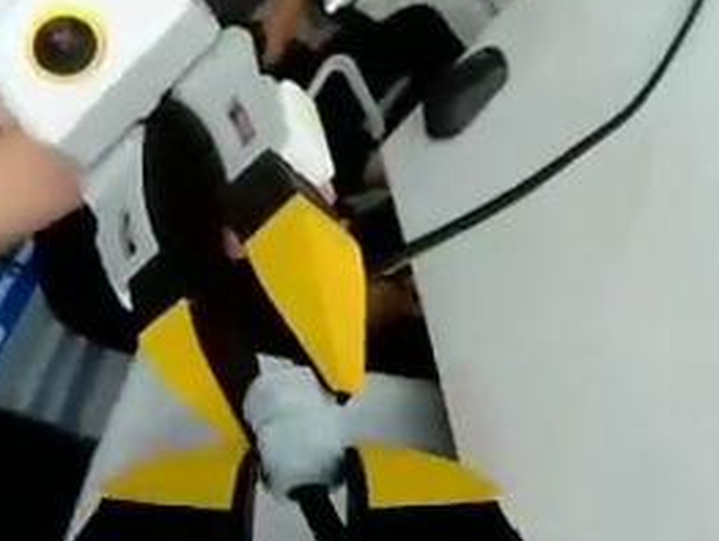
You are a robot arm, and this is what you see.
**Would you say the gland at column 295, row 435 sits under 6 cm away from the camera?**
No

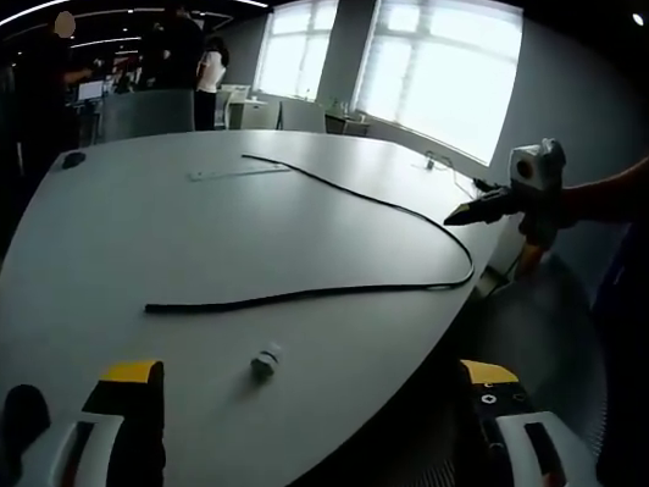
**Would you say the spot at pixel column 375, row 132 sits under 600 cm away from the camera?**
Yes

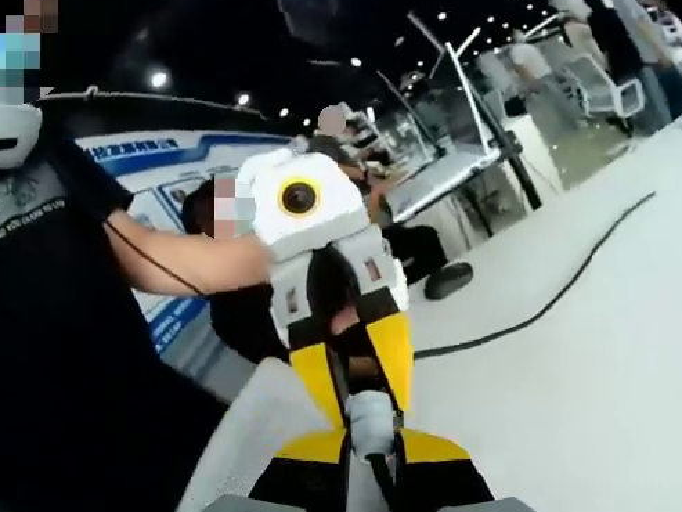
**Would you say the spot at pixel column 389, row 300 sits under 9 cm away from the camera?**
No

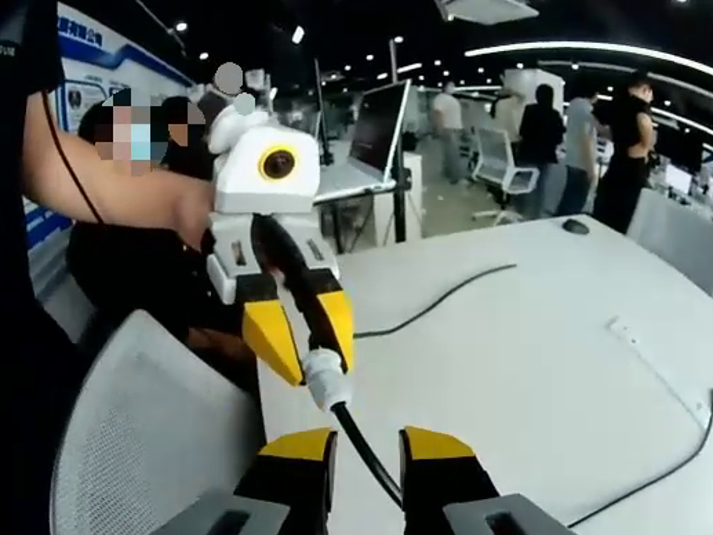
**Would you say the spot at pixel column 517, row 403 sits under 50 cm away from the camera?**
Yes

